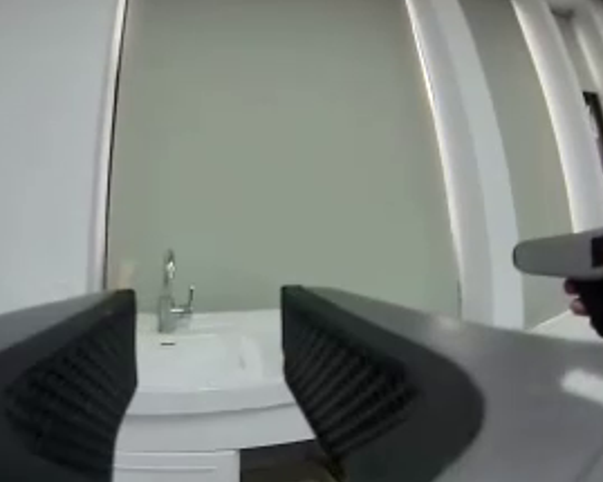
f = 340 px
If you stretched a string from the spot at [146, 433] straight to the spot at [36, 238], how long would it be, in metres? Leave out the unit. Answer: 0.73
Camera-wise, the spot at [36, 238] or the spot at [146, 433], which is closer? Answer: spot at [146, 433]
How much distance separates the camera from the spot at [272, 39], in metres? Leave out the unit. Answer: 1.34
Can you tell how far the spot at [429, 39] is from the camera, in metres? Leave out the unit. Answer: 1.58
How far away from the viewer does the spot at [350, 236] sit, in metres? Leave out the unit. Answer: 1.46
